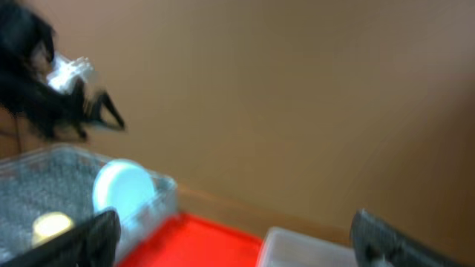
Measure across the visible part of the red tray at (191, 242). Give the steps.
True size: about 29.9 cm
Opposite edges: (145, 240), (261, 240)
Apparent size = 261 - 145 = 116 px
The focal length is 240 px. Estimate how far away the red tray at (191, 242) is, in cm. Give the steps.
Distance = focal length * true size / apparent size = 240 * 29.9 / 116 = 61.9 cm
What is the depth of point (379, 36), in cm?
58.5
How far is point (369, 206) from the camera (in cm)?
69.2
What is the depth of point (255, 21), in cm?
66.9
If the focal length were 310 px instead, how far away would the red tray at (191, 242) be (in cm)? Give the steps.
Distance = focal length * true size / apparent size = 310 * 29.9 / 116 = 79.9 cm
